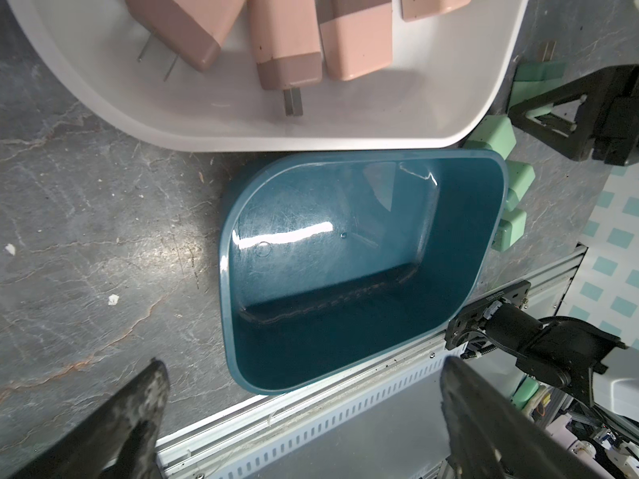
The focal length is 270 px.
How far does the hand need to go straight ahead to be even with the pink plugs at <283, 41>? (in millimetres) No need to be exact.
104 mm
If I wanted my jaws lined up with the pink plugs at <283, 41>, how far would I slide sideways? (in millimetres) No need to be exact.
9 mm left
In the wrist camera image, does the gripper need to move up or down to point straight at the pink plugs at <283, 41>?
up
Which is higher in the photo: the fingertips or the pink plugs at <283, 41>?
the pink plugs at <283, 41>
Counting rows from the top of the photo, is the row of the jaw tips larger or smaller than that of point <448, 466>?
smaller
